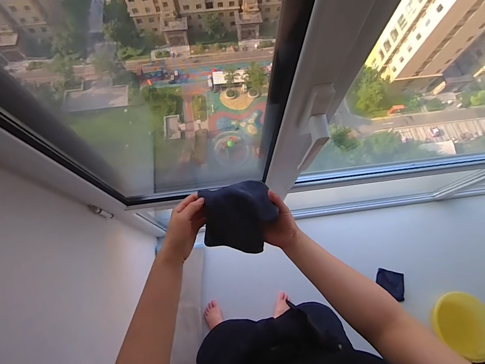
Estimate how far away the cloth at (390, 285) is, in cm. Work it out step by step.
Endpoints: (379, 268), (403, 301)
Actual size ≈ 22.4 cm
Size in pixels = √((403 − 379)² + (301 − 268)²) = 41 px
Focal length ≈ 260 px
Distance = focal length × actual size ÷ size in pixels = 260 × 22.4 ÷ 41 = 142.0 cm
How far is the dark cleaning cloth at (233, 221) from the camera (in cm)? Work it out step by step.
Endpoints: (205, 215), (278, 215)
Actual size ≈ 13.9 cm
Size in pixels = 278 − 205 = 73 px
Distance = focal length × actual size ÷ size in pixels = 260 × 13.9 ÷ 73 = 49.5 cm
